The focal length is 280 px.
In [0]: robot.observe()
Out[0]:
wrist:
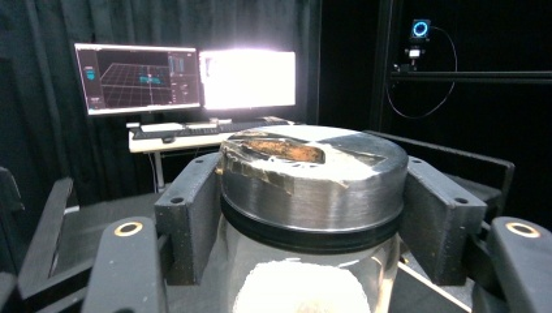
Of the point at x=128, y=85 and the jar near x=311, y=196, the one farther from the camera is the point at x=128, y=85.
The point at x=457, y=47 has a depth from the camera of 1.17 m.
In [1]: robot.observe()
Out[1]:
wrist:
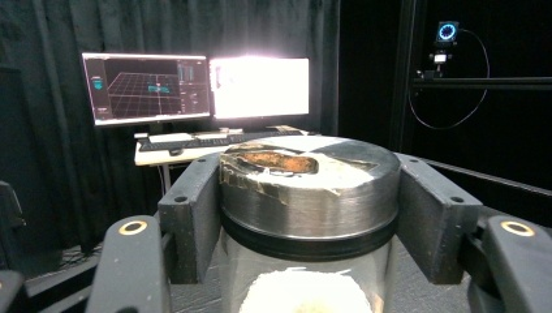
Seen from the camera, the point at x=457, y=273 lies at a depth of 0.07 m.
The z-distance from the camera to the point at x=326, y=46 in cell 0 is 1.68 m.
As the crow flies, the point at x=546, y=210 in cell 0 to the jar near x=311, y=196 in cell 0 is 1.33 m.
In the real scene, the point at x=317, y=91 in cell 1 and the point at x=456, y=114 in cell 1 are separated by 1.23 m, point to point.
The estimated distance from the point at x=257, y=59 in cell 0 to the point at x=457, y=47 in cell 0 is 1.22 m.
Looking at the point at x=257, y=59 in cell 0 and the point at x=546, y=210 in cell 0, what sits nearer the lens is the point at x=546, y=210 in cell 0.
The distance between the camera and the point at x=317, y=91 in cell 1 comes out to 2.26 m.
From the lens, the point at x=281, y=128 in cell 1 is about 2.04 m away.
